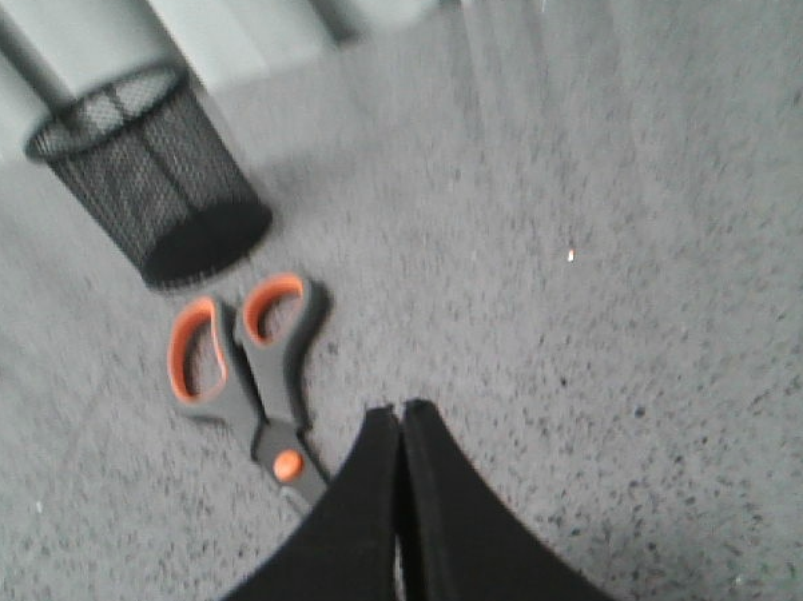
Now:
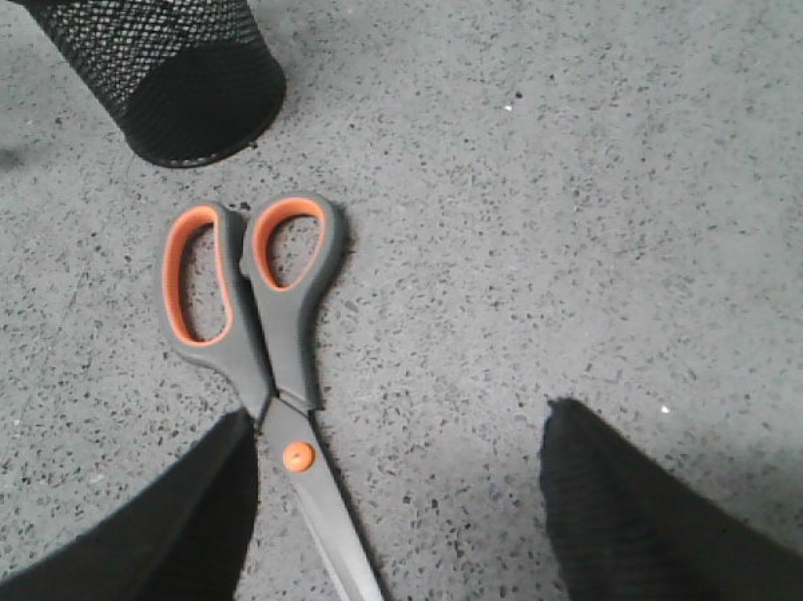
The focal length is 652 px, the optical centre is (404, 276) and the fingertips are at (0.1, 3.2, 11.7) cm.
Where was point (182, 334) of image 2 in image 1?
[183, 396]
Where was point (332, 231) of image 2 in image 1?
[309, 295]
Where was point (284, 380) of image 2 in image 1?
[272, 408]
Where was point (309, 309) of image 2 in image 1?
[294, 353]
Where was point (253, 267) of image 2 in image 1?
[244, 334]
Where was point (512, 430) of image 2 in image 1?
[480, 405]
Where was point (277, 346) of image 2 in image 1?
[265, 385]
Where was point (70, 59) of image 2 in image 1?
[90, 209]
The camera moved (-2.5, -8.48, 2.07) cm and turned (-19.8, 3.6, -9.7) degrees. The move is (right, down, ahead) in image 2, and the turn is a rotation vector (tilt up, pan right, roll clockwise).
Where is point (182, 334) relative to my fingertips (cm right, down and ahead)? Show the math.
Match in image 1: (183, 396)
Lens distortion: small
With the camera's turn undone = (183, 396) rotated by (19.8, -3.6, 9.7) degrees = (136, 125)
Disparity in y = 125 - 334 = -209 px
Pixels from centre = 125 - 276 = -151 px
Depth = (focal length * move down - pixels from centre * move ahead) / disparity = (652 * (-8.48) - (-151) * 2.07) / (-209) = (-5528.96 - (-312.57)) / (-209) = -5216.39 / (-209) = 25.0 cm
Right of the camera = (x - centre x) * depth / focal length = (182 - 404) * 25.0 / 652 = -8.5 cm
Down from the camera = (y - centre y) * depth / focal length = (334 - 276) * 25.0 / 652 = 2.2 cm
From the fingertips = (right, down, depth) - fingertips = (-8.5, 2.2, 25.0) - (0.1, 3.2, 11.7) = (-8.6, -1.0, 13.3) cm
Would the fingertips close on that exact spot? no
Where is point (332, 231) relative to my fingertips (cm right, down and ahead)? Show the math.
Match in image 1: (309, 295)
Lens distortion: small
With the camera's turn undone = (309, 295) rotated by (19.8, -3.6, 9.7) degrees = (278, 41)
Disparity in y = 41 - 231 = -190 px
Pixels from centre = 41 - 276 = -235 px
Depth = (focal length * move down - pixels from centre * move ahead) / disparity = (652 * (-8.48) - (-235) * 2.07) / (-190) = (-5528.96 - (-486.45)) / (-190) = -5042.51 / (-190) = 26.5 cm
Right of the camera = (x - centre x) * depth / focal length = (332 - 404) * 26.5 / 652 = -2.9 cm
Down from the camera = (y - centre y) * depth / focal length = (231 - 276) * 26.5 / 652 = -1.8 cm
From the fingertips = (right, down, depth) - fingertips = (-2.9, -1.8, 26.5) - (0.1, 3.2, 11.7) = (-3.0, -5.0, 14.8) cm
Would the fingertips close on that exact spot? no
